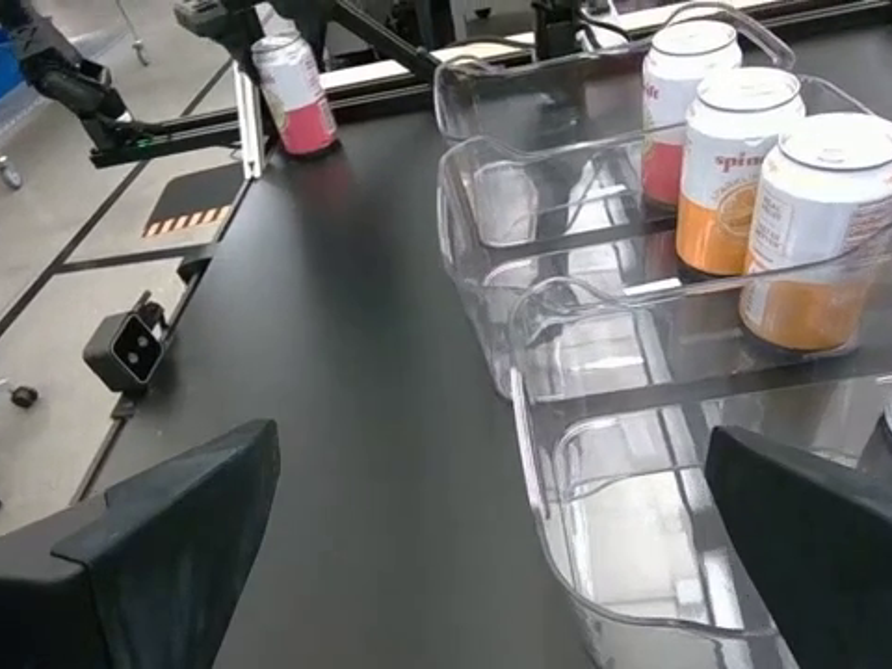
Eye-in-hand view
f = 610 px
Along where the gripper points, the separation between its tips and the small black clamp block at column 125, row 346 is 0.324 metres.
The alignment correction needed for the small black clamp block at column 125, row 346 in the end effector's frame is 0.246 metres left and 0.109 metres down.
